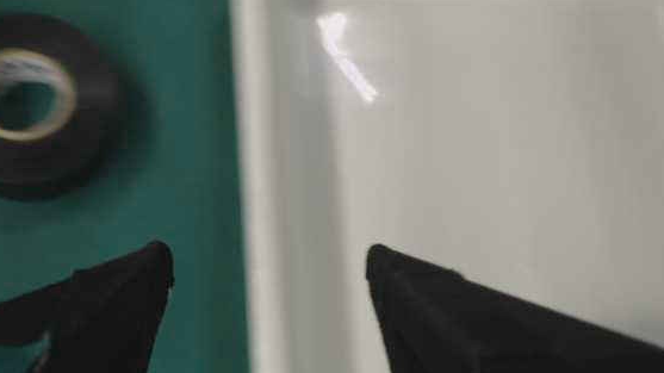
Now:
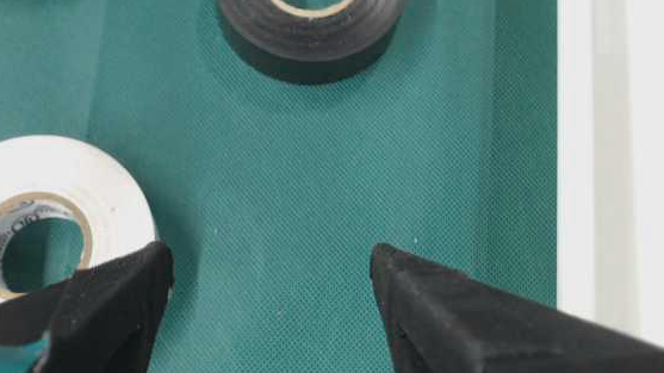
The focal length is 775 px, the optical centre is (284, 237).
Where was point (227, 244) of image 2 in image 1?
out of view
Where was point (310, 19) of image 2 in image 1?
[24, 142]
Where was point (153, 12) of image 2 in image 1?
out of view
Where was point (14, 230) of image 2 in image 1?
out of view
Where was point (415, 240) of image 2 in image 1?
hidden
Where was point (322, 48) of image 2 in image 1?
[36, 169]
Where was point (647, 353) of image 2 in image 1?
on the gripper
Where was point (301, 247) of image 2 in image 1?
hidden
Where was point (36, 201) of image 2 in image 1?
out of view
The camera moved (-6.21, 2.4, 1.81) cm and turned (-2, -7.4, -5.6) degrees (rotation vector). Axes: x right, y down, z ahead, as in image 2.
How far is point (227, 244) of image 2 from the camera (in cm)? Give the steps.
In image 1: out of view, so can't triangulate
Depth ≈ 26.5 cm
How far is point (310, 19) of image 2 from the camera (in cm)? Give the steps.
In image 1: (24, 142)
Lens distortion: small
With the camera's turn undone = (24, 142) rotated by (2, 7.4, 5.6) degrees = (141, 99)
Parallax in x = 141 - 310 = -169 px
Pixels from centre = 141 - 284 = -143 px
Depth = (focal length × move right - pixels from centre × move ahead) / parallax = (775 × (-6.21) - (-143) × 1.81) / (-169) = (-4812.75 - (-258.83)) / (-169) = -4553.92 / (-169) = 26.9 cm
